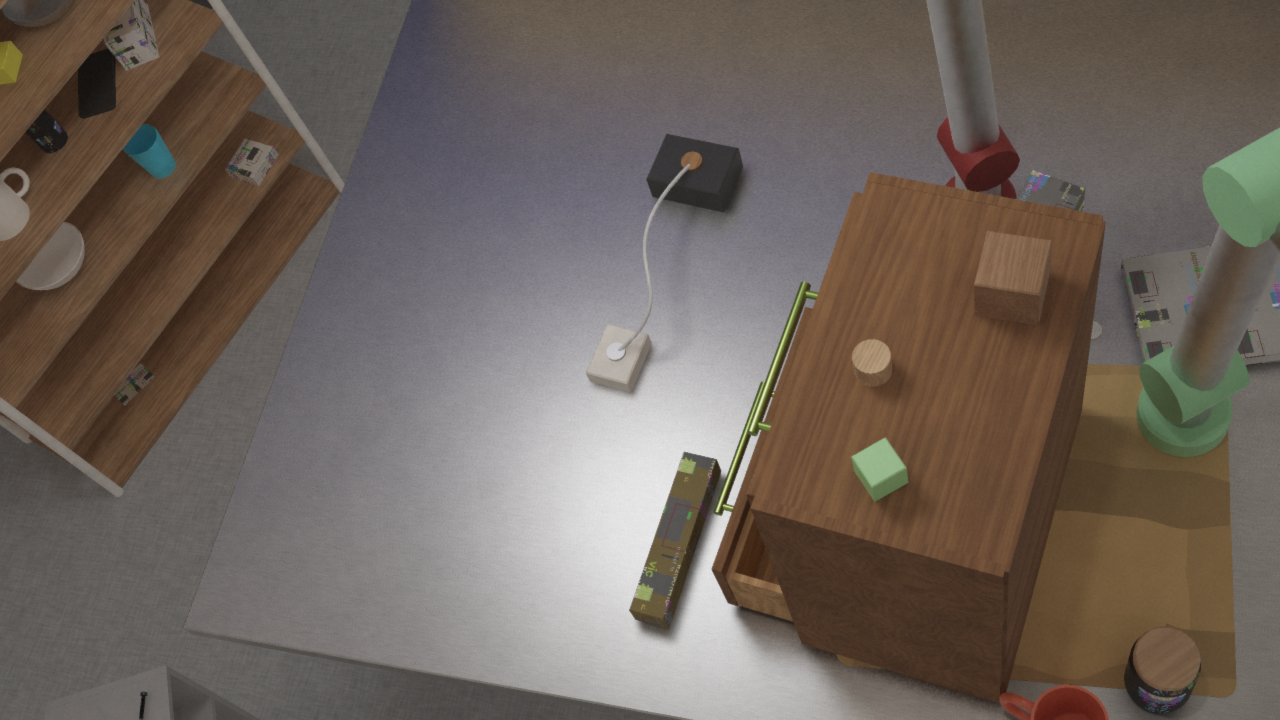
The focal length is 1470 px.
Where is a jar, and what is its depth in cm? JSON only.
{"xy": [1162, 669], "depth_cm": 144.8}
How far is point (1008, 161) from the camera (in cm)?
169.3
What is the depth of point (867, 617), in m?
1.450
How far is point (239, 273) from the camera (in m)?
3.191
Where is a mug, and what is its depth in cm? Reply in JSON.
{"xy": [1057, 705], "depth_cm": 152.7}
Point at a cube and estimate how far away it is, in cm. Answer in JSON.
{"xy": [880, 469], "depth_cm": 123.8}
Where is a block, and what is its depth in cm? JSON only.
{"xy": [1012, 278], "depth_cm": 126.9}
